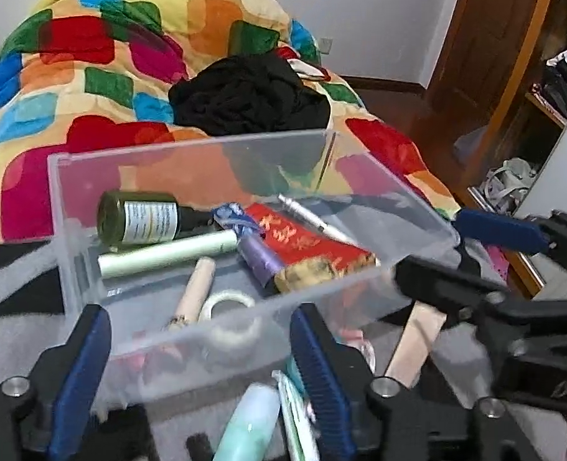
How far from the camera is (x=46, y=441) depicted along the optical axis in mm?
57

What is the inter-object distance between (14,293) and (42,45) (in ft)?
2.05

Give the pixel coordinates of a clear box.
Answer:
(383, 200)

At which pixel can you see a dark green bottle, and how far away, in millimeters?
(140,220), 244 millimeters

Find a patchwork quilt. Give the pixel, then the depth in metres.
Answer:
(103, 63), 0.632 metres

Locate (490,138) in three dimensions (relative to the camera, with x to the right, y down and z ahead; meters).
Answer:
(0.859, -0.350, 1.361)

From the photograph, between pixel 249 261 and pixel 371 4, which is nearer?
pixel 249 261

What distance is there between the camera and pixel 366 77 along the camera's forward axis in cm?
227.4

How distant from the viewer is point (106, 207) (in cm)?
24.0

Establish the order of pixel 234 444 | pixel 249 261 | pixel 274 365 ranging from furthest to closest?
pixel 249 261 → pixel 274 365 → pixel 234 444

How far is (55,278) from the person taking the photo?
9.15 inches

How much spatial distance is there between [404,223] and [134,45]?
667mm

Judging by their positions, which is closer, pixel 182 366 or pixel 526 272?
pixel 182 366

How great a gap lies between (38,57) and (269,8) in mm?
588

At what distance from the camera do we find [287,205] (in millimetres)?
353

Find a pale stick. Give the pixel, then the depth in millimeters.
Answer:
(168, 254), 263 millimeters

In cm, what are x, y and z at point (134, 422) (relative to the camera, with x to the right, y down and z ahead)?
(-7.8, 10.9, 18.2)

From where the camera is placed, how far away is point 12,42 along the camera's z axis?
565mm

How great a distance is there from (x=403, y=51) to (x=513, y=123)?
1135 mm

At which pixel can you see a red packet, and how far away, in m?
(302, 243), 0.314 m

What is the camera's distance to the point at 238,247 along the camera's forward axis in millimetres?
291

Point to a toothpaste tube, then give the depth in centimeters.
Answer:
(300, 437), 18.6 centimeters

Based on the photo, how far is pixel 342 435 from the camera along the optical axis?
7.4cm
